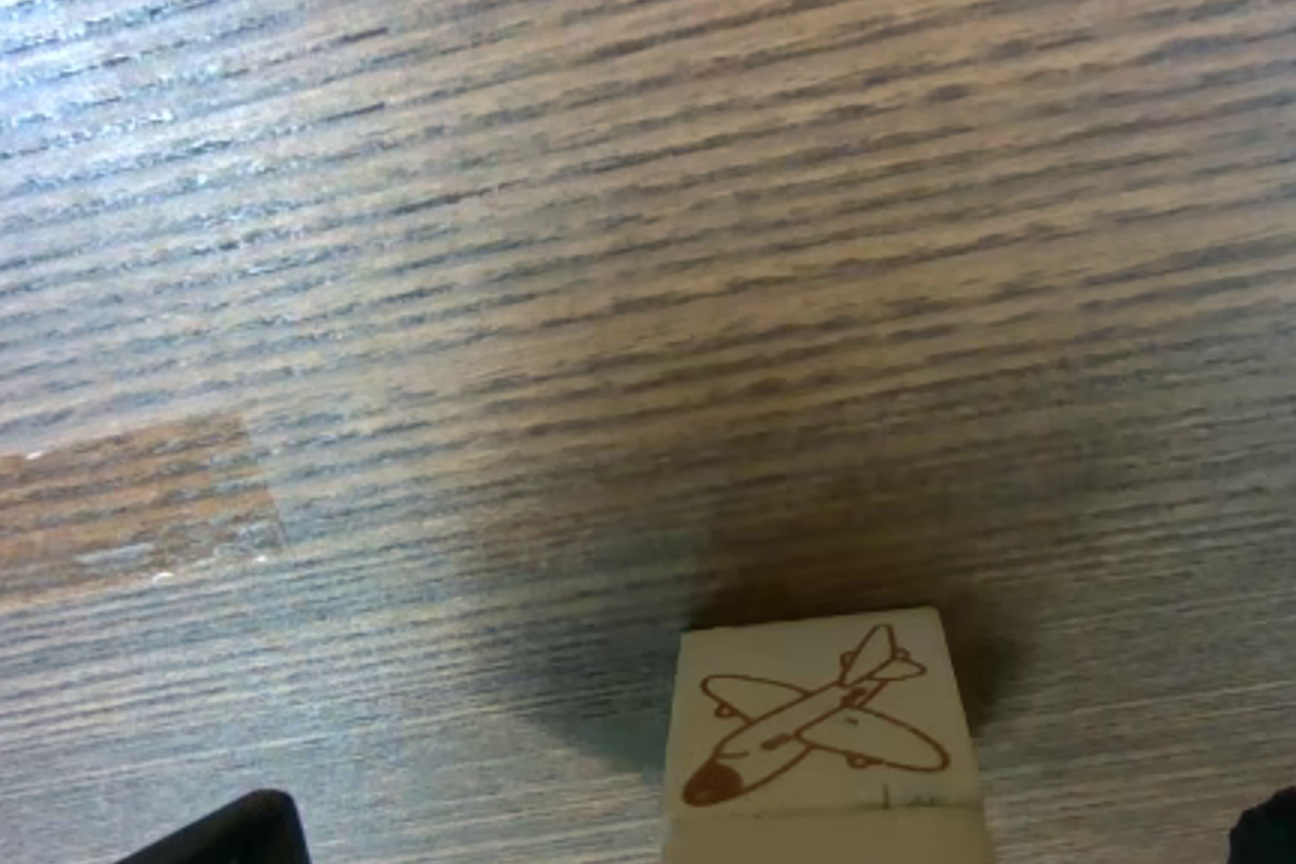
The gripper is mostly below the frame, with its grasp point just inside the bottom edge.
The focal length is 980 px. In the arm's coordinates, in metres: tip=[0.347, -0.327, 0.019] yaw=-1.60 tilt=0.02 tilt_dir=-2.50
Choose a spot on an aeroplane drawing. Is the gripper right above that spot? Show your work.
Aeroplane drawing: at (802, 721)
Spot straight below the gripper: (778, 669)
Gap right in the picture ≈ 0.003 m
Gap up in the picture ≈ 0.007 m (measured parallel to the ground, though from here the point appears below the landing spot)
Picture right, in the arm's axes = (cos(yaw), sin(yaw)) = (cos(-1.60), sin(-1.60)) = (-0.029, -1.000)
Picture up, in the arm's axes = (-sin(yaw), cos(yaw)) = (1.000, -0.029)
Move = gap right * picture right + gap up * picture up = 0.003 * (-0.029, -1.000) + 0.007 * (1.000, -0.029) = (0.007, -0.003) m
Goal = tip + move = (0.347, -0.327) + (0.007, -0.003) = (0.354, -0.330) m
Length of the move = sqrt(0.007^2 + (-0.003)^2) = 0.008 m
Lined up (within 0.02 m)? 0.008 < 0.02, so yes
